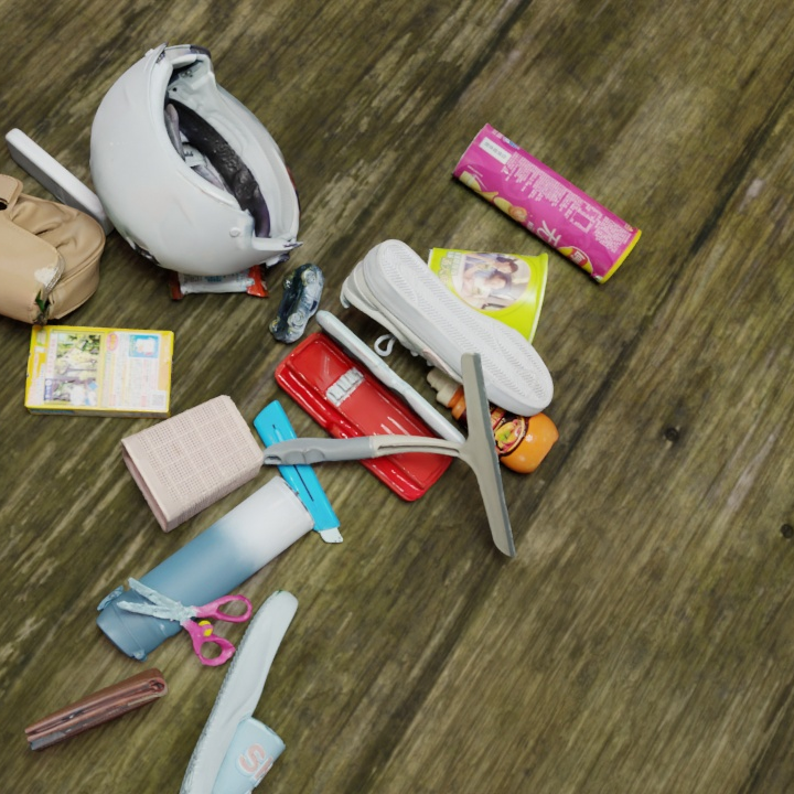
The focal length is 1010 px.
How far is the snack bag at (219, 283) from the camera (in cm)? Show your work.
Opposite edges: (170, 290), (264, 281)
Physical size parallel to the image plane ≈ 9.9 cm
Apparent size = √((264 − 170)² + (290 − 281)²) = 94 px
Distance = focal length × physical size ÷ apparent size = 1010 × 9.9 ÷ 94 = 106.4 cm
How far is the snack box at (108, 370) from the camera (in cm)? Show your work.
Opposite edges: (26, 370), (171, 376)
Physical size parallel to the image plane ≈ 14.5 cm
Apparent size = √((171 − 26)² + (376 − 370)²) = 145 px
Distance = focal length × physical size ÷ apparent size = 1010 × 14.5 ÷ 145 = 101.0 cm
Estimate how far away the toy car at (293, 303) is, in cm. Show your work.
Opposite edges: (312, 263), (284, 343)
Physical size parallel to the image plane ≈ 8.9 cm
Apparent size = √((312 − 284)² + (343 − 263)²) = 85 px
Distance = focal length × physical size ÷ apparent size = 1010 × 8.9 ÷ 85 = 105.8 cm
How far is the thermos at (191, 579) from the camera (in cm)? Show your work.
Opposite edges: (109, 639), (298, 498)
Physical size parallel to the image plane ≈ 22.6 cm
Apparent size = √((298 − 109)² + (639 − 498)²) = 236 px
Distance = focal length × physical size ÷ apparent size = 1010 × 22.6 ÷ 236 = 96.7 cm
